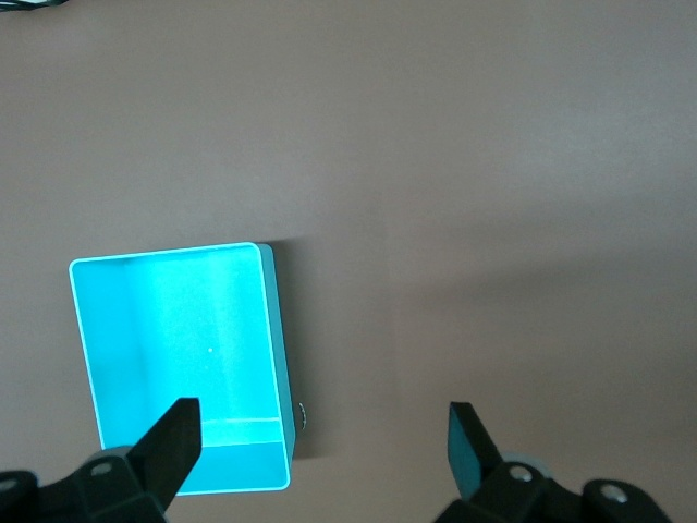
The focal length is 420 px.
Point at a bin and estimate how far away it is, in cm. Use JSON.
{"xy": [278, 349], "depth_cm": 57.6}
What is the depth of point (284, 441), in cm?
54.5
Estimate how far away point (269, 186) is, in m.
0.595
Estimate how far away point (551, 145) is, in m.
0.574
